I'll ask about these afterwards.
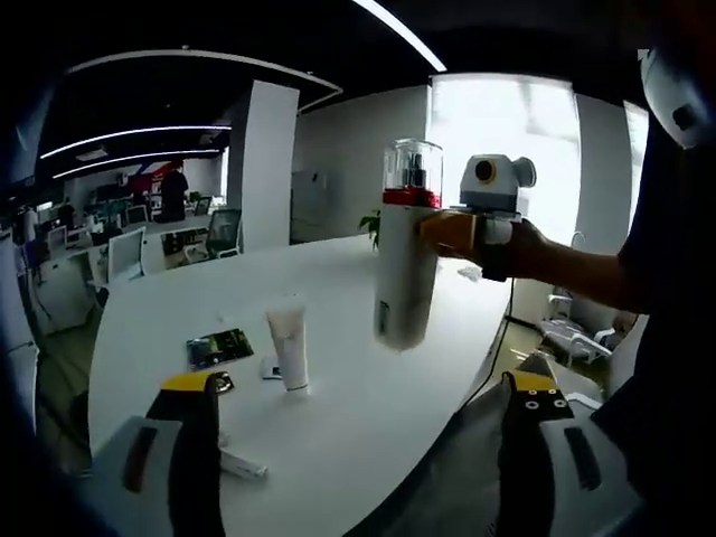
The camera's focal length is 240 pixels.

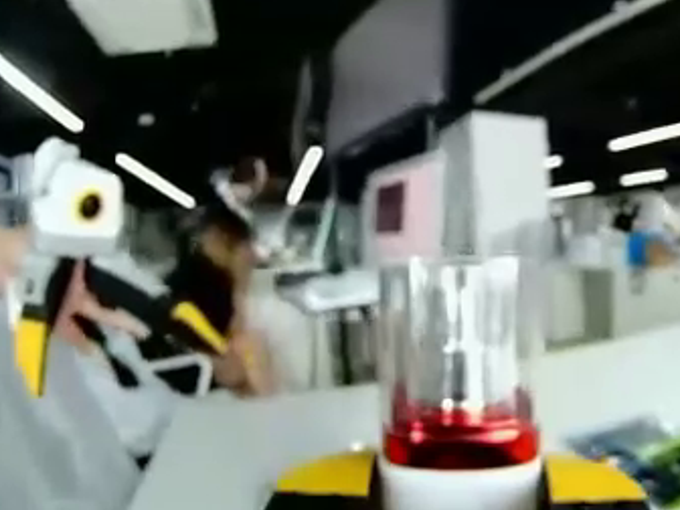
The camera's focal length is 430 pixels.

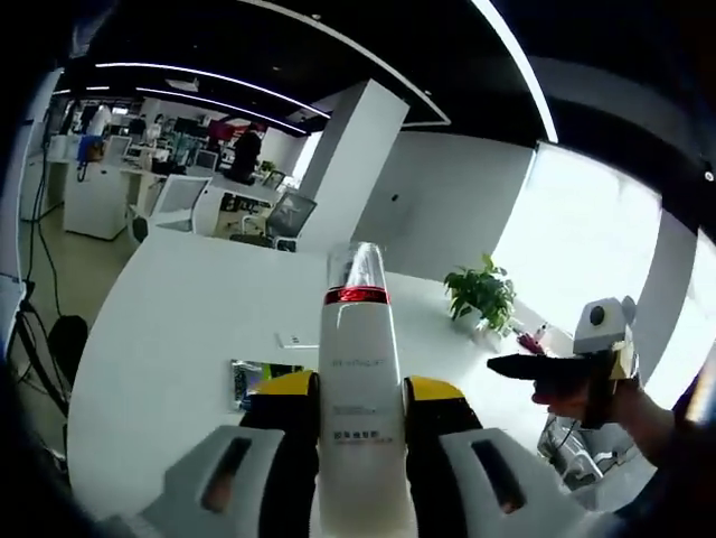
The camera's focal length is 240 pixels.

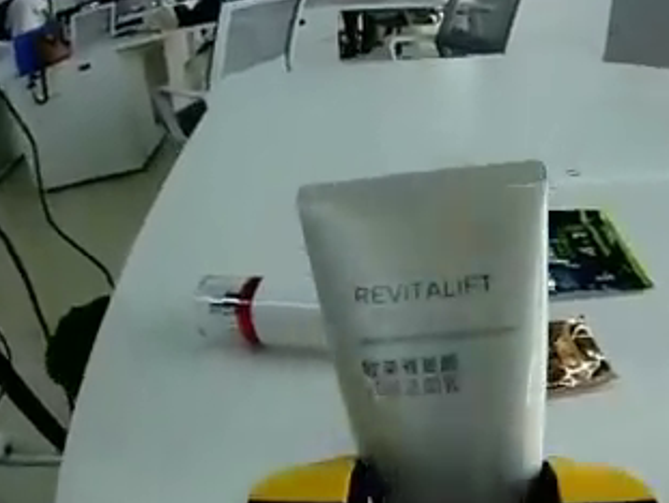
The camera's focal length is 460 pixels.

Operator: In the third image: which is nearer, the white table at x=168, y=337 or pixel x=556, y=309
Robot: I'd say the white table at x=168, y=337.
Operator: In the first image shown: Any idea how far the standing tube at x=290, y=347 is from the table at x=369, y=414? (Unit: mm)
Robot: Looks like 181 mm.
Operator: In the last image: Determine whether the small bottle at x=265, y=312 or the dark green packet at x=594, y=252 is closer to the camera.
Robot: The small bottle is closer.
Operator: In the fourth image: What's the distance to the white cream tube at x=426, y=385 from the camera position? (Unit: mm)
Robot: About 94 mm.
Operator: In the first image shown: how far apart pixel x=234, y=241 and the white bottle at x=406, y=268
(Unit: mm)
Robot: Looks like 2207 mm.
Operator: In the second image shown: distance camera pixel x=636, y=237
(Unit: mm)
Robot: I'd estimate 2479 mm.
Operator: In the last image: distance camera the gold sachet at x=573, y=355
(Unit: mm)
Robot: 265 mm, roughly.
